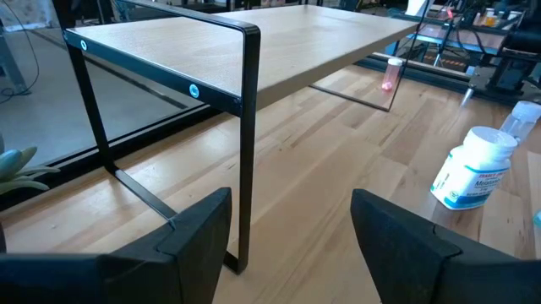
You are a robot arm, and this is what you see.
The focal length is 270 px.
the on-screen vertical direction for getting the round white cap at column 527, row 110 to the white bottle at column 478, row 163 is down
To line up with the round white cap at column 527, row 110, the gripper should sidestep right.
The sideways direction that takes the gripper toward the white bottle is right.
